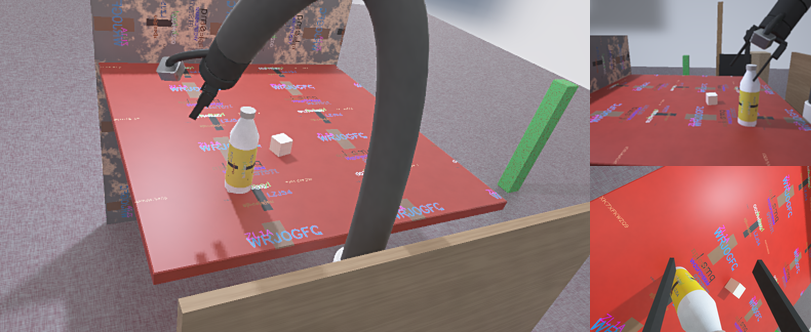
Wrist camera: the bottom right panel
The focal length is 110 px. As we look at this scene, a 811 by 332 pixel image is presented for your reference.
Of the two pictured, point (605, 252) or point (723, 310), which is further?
point (723, 310)

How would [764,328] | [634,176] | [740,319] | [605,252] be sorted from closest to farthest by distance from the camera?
1. [605,252]
2. [740,319]
3. [764,328]
4. [634,176]

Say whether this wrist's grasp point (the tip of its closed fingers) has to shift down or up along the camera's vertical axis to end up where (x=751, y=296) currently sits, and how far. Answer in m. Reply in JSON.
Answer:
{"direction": "down", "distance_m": 0.178}

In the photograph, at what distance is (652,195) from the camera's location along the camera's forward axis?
0.703ft

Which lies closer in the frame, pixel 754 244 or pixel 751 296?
pixel 754 244

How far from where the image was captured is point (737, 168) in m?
0.289

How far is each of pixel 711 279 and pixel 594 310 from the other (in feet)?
0.868

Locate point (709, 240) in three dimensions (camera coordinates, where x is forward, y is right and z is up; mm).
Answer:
(294, 26, 23)

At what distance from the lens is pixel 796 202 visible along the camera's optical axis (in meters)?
0.445

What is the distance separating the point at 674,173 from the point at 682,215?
0.280ft

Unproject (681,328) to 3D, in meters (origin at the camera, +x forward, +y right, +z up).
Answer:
(0.309, -0.055, -0.227)

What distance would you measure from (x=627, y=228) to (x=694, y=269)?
6.95 inches

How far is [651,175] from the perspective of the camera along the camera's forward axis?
8.16 inches

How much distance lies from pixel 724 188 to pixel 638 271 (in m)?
0.288

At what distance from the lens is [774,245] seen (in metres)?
0.434

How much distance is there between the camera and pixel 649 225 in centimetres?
22.2

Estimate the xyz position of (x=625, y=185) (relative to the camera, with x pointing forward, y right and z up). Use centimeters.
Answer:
(19.4, -13.5, 11.4)

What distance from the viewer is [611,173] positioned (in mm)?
669

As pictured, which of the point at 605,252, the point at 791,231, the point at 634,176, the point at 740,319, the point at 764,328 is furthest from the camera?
the point at 634,176

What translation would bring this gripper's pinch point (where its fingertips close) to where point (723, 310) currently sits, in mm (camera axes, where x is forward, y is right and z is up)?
(284, 69, -200)

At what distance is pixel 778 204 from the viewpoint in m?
0.396

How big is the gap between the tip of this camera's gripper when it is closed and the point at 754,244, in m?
0.342

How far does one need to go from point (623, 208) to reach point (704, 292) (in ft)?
0.679

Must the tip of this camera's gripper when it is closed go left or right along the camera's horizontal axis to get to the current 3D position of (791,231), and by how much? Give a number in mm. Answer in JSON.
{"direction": "right", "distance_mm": 383}

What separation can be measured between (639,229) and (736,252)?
0.276 m

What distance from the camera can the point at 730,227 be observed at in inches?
12.50
